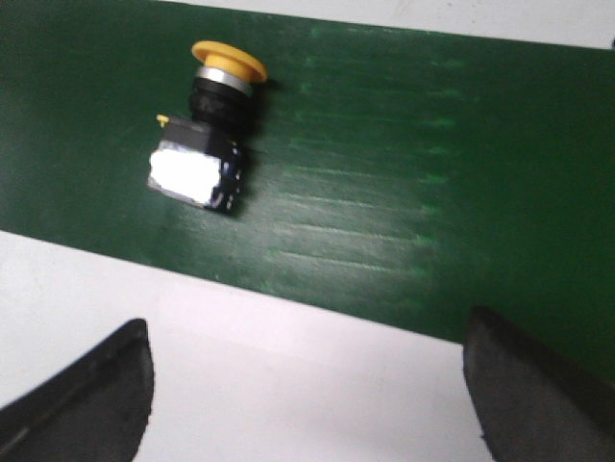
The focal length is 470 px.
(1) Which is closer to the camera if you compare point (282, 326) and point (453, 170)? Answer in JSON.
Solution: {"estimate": "point (453, 170)"}
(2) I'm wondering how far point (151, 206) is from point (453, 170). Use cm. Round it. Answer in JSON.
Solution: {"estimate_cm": 16}
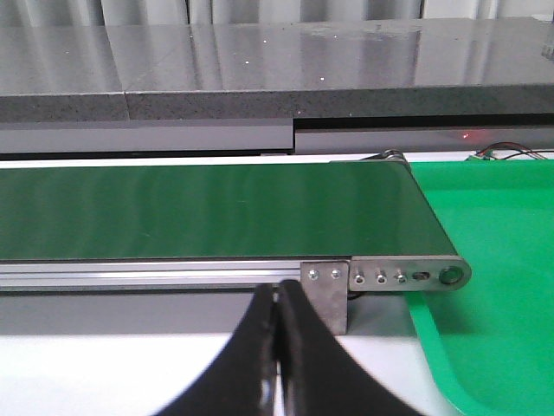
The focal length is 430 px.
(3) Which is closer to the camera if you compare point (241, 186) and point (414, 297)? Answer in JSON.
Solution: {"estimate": "point (414, 297)"}
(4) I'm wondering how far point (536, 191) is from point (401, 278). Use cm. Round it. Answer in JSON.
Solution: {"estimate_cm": 30}
